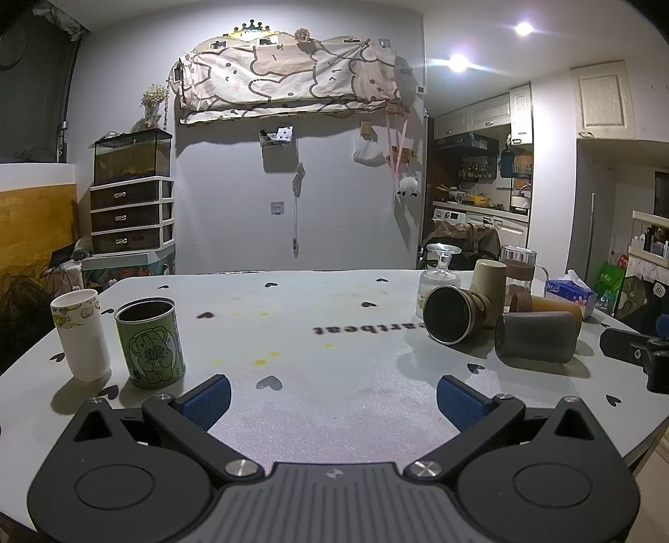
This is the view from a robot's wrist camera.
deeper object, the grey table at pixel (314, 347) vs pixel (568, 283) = pixel (568, 283)
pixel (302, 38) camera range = 983 mm
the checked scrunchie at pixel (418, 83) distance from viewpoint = no checked scrunchie visible
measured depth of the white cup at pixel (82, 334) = 262 mm
